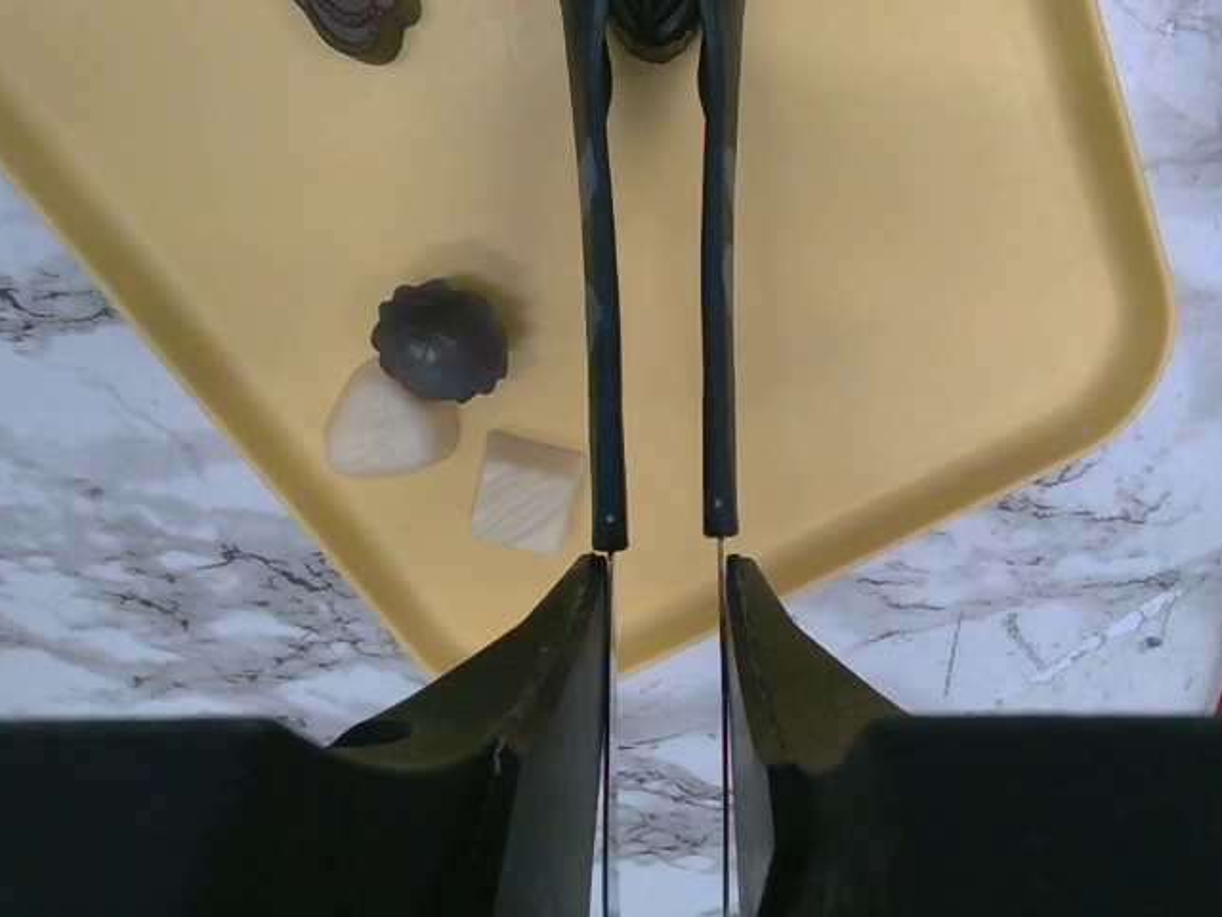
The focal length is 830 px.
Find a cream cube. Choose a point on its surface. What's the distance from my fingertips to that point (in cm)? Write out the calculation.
Where the fingertips would meet: pixel (667, 572), depth ≈ 14.9 cm
Cream cube: pixel (527, 490), depth ≈ 20.7 cm
Forward = object depth − fingertip depth = 20.7 − 14.9 = 5.8 cm
Right of the fingertips ≈ -3.8 cm
Down from the fingertips ≈ -1.3 cm
Straight-line distance = √(forward² + right² + down²) = √(5.8² + (-3.8)² + (-1.3)²) = 7.1 cm
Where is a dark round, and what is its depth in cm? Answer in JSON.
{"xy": [440, 342], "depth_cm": 18.3}
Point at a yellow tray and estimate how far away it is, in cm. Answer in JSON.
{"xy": [925, 230], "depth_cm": 20.4}
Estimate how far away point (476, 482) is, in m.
0.221
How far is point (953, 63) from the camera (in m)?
0.189
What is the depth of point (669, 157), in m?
0.192
